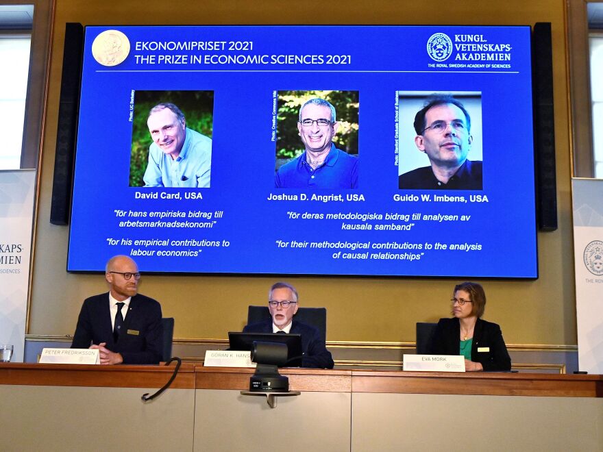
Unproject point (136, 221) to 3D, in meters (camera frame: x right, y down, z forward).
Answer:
(-1.19, -0.03, 5.02)

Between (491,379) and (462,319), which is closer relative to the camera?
(491,379)

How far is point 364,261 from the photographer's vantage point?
4898mm

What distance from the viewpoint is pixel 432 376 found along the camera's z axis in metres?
2.80

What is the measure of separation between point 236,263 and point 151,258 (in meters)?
0.61

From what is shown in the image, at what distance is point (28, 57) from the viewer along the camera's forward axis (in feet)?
19.2

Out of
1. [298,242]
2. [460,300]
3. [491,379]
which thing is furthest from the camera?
[298,242]

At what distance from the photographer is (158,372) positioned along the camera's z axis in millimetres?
2828

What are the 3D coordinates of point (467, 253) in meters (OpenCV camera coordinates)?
(1.16, 0.19, 4.87)

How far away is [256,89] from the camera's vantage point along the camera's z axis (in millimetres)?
5137

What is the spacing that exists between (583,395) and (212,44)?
365 centimetres

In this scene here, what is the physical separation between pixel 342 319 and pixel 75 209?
208cm

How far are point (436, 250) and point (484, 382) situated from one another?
7.08 ft

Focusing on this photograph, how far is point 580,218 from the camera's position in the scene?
4.89 meters

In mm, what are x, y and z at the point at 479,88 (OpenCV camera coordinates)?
(1296, -1007, 5074)

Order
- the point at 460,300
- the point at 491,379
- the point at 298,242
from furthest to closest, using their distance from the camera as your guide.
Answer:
the point at 298,242
the point at 460,300
the point at 491,379

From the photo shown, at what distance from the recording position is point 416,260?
489cm

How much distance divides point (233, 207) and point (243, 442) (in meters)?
2.49

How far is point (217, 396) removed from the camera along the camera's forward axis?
110 inches

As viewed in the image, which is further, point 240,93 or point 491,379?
point 240,93

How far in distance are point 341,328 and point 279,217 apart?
903 mm

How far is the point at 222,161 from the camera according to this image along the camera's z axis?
5.07m
